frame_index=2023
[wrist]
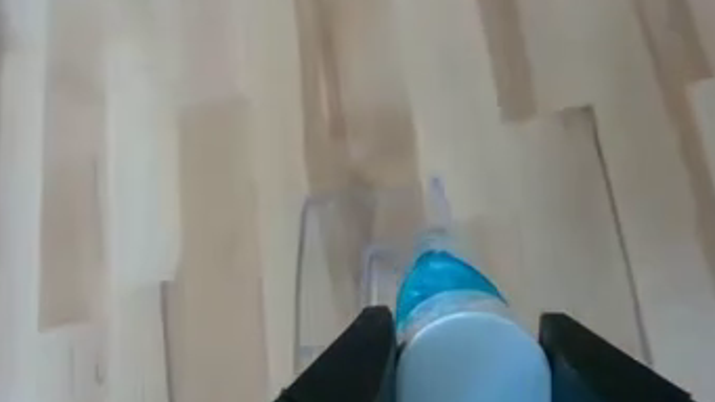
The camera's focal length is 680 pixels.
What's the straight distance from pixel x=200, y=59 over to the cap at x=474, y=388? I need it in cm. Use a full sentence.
A string stretched from pixel x=200, y=59 to the cap at x=474, y=388 would measure 34.4 centimeters.

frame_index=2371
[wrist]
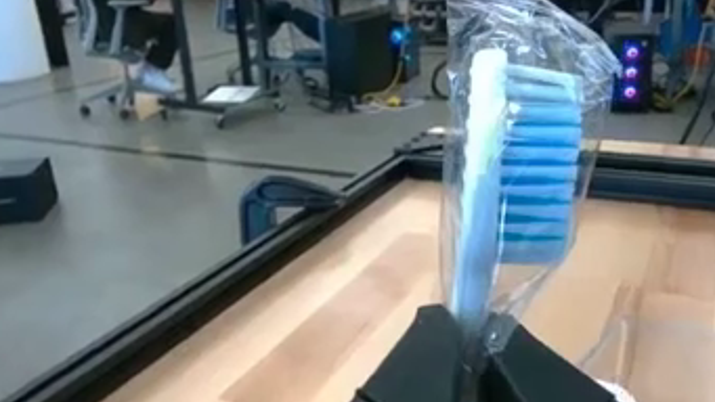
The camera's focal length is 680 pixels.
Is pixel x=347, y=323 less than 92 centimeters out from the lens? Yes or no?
Yes.

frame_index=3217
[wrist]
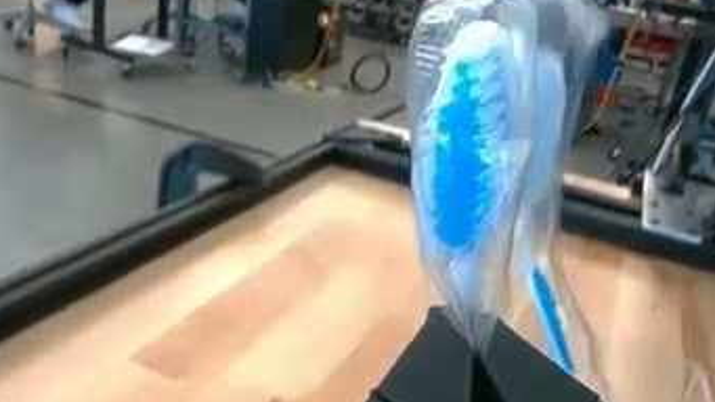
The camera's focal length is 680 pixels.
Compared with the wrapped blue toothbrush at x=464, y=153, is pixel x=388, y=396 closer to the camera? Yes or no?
Yes.

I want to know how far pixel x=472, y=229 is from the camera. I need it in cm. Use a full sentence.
Pixel x=472, y=229 sits 9.6 centimeters from the camera.

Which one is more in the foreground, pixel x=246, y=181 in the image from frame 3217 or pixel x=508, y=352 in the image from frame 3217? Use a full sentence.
Of pixel x=246, y=181 in the image from frame 3217 and pixel x=508, y=352 in the image from frame 3217, nearest the camera position is pixel x=508, y=352 in the image from frame 3217.

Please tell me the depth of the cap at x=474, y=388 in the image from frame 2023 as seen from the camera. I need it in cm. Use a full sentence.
Measured from the camera, the cap at x=474, y=388 in the image from frame 2023 is 9.4 centimeters away.

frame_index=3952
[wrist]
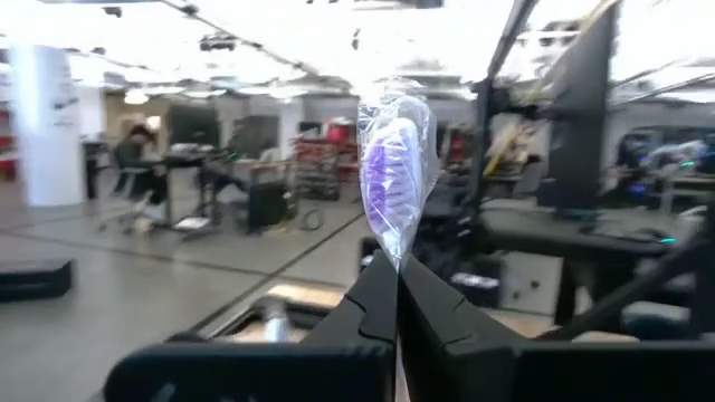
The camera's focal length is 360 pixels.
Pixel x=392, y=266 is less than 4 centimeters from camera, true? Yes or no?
No.

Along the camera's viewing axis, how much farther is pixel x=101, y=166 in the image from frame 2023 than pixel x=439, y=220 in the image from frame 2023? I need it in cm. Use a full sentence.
Pixel x=101, y=166 in the image from frame 2023 is more remote from the camera than pixel x=439, y=220 in the image from frame 2023 by 6.8 centimeters.

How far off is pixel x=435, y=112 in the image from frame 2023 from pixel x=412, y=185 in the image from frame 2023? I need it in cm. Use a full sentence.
The distance separating pixel x=412, y=185 in the image from frame 2023 and pixel x=435, y=112 in the image from frame 2023 is roughly 4.1 centimeters.

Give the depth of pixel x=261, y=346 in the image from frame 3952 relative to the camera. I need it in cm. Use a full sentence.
Looking through the camera, pixel x=261, y=346 in the image from frame 3952 is about 3.5 centimeters away.

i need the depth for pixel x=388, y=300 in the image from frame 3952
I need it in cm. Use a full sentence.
Measured from the camera, pixel x=388, y=300 in the image from frame 3952 is 7.5 centimeters away.

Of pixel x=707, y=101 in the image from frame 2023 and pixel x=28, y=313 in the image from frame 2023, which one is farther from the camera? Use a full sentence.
Of pixel x=28, y=313 in the image from frame 2023 and pixel x=707, y=101 in the image from frame 2023, the more distant from the viewpoint is pixel x=28, y=313 in the image from frame 2023.

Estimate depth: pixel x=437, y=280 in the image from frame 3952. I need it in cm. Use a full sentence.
Pixel x=437, y=280 in the image from frame 3952 lies at roughly 8.5 centimeters from the camera.

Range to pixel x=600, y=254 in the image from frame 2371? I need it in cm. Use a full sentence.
The z-distance from the camera to pixel x=600, y=254 in the image from frame 2371 is 48.7 centimeters.

